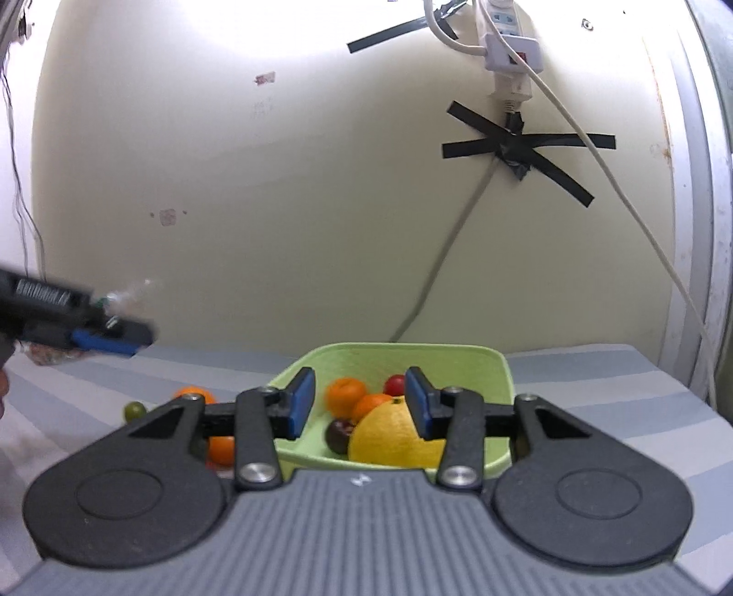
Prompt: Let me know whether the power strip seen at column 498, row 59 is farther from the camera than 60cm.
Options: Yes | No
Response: No

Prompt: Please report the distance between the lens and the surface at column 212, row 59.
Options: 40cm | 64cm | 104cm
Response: 40cm

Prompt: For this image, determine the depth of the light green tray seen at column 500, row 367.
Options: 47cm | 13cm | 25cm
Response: 25cm

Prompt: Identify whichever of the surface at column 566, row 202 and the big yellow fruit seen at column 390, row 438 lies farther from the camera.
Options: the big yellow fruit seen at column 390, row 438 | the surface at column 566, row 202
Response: the surface at column 566, row 202

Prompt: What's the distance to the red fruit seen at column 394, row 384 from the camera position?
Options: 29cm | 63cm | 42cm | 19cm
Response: 29cm

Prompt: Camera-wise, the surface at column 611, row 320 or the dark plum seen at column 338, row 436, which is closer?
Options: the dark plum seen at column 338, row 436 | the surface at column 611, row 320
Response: the dark plum seen at column 338, row 436

